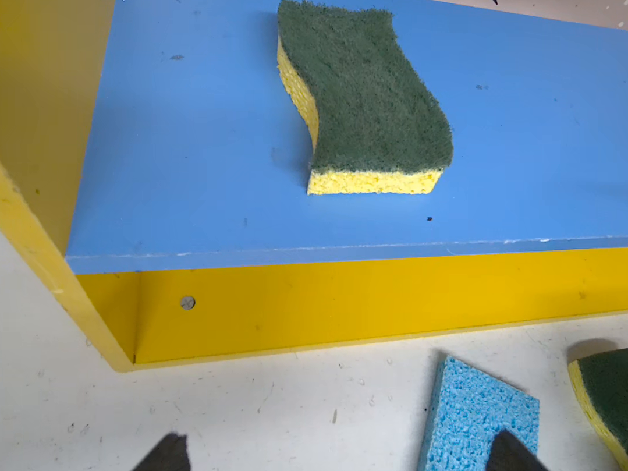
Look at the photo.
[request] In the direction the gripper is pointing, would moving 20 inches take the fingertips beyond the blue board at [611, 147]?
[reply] Yes.
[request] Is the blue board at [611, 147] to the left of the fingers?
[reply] No.
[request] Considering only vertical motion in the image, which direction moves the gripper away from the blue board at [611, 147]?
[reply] down
